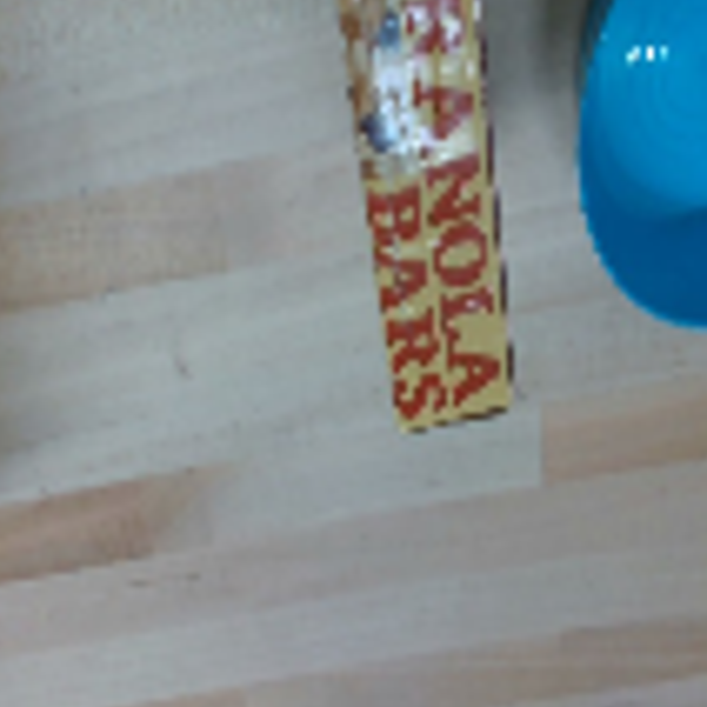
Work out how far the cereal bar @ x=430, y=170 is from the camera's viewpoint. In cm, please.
It's 22.3 cm away.
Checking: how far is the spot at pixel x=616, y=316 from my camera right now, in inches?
Roughly 14.9 in.
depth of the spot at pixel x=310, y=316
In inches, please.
Looks like 14.9 in.
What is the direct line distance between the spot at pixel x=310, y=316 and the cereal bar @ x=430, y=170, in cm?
Roughly 16.3 cm.
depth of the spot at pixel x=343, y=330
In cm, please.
About 38.1 cm from the camera.
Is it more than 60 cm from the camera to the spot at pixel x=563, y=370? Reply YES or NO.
NO
